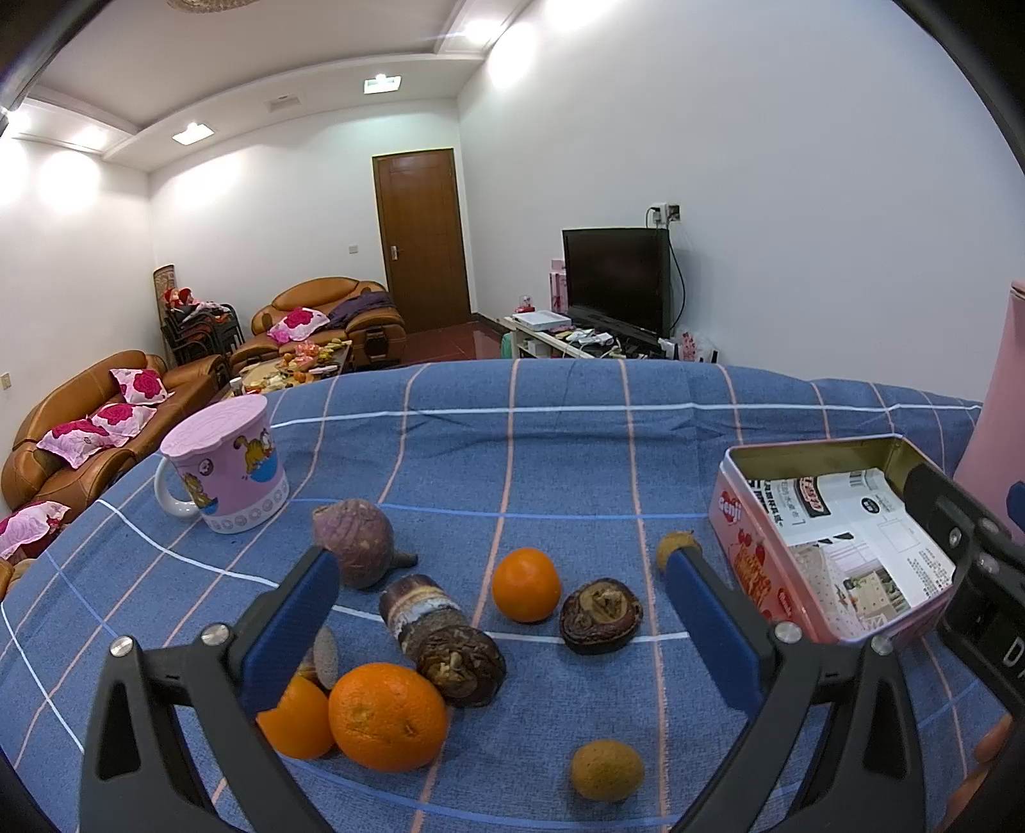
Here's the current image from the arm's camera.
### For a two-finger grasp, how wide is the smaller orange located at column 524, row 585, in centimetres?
3.3

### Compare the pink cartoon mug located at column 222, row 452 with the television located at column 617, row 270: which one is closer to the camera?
pink cartoon mug

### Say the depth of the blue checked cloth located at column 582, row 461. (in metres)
0.281

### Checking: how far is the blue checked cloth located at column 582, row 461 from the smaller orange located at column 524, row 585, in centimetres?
12.9

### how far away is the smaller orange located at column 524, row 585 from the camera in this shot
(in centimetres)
17.4

